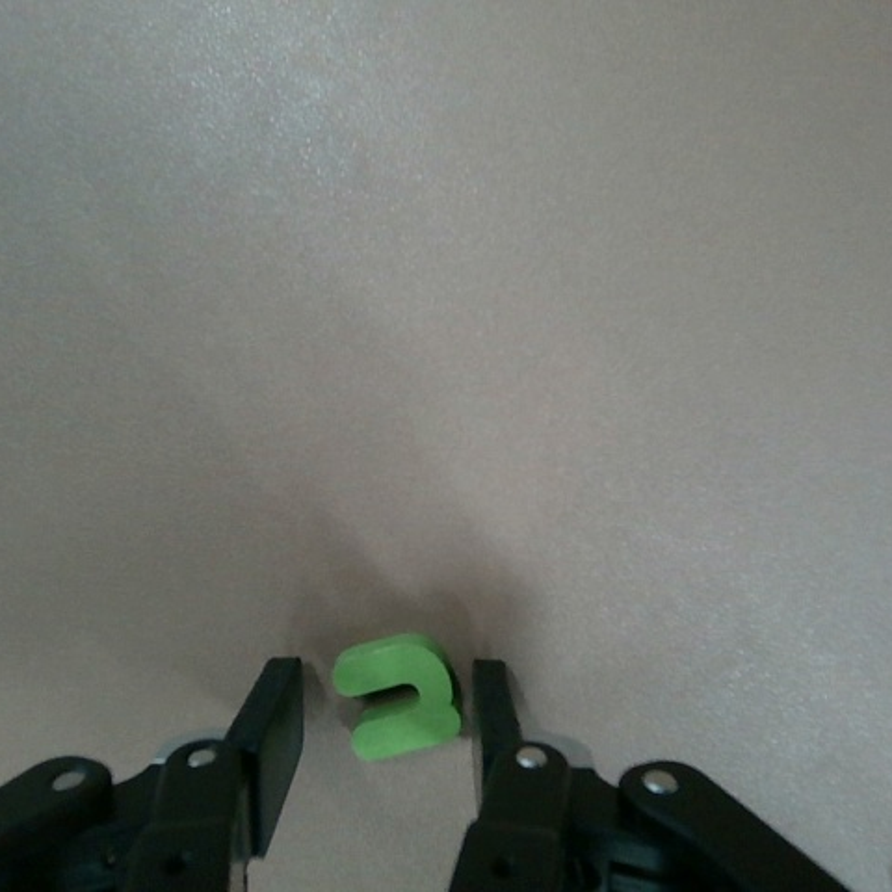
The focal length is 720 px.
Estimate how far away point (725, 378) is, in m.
0.152
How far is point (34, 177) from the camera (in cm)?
15.1
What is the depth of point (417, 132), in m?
0.150
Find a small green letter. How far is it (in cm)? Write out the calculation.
Pixel: (417, 720)
Opposite edges: (382, 640), (410, 750)
Size in pixels = sqrt((410 - 382)**2 + (750 - 640)**2) = 114 px
True size ~ 2.4 cm
Distance = focal length * true size / size in pixels = 720 * 2.4 / 114 = 15.2 cm
